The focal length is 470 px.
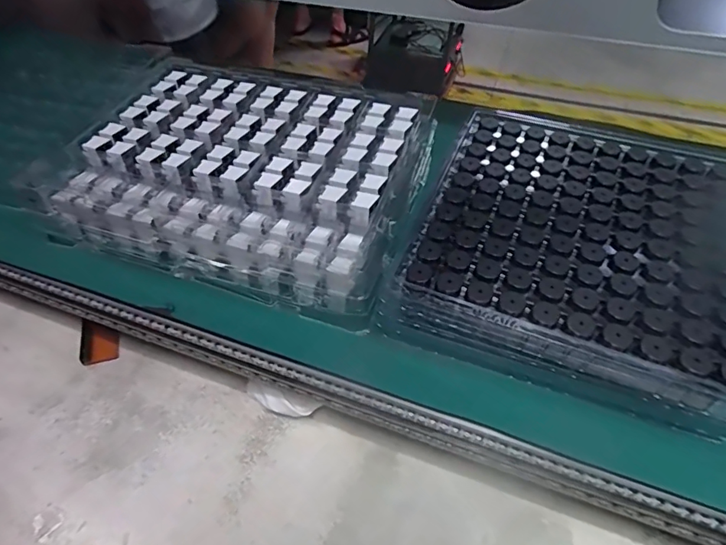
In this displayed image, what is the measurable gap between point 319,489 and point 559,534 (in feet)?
0.72

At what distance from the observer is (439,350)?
1.355ft

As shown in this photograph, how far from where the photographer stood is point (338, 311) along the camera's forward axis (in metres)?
0.43

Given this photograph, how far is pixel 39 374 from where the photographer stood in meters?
0.51

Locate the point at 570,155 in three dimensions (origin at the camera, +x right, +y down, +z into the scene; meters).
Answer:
(0.216, -0.123, 0.507)

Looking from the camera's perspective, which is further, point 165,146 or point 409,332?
point 165,146

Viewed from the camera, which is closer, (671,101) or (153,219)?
(153,219)

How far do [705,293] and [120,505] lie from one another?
543 millimetres

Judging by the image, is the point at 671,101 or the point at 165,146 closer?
the point at 165,146

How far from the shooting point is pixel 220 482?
1.473 ft

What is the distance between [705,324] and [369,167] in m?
0.31

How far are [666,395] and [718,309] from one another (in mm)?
91

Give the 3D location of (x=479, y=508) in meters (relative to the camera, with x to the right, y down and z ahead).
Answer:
(0.108, 0.219, 0.443)

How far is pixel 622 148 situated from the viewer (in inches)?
20.12

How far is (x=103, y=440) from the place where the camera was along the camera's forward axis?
1.534 feet

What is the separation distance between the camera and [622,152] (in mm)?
506

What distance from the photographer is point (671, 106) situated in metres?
2.21

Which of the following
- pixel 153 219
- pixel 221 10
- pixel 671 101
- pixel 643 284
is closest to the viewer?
pixel 643 284

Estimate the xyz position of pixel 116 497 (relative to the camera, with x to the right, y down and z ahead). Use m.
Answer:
(-0.238, 0.217, 0.435)

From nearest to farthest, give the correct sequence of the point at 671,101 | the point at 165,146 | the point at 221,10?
the point at 165,146 < the point at 221,10 < the point at 671,101

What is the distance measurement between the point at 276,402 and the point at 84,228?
0.864ft

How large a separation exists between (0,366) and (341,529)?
0.43 m

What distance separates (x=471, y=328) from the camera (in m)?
0.39
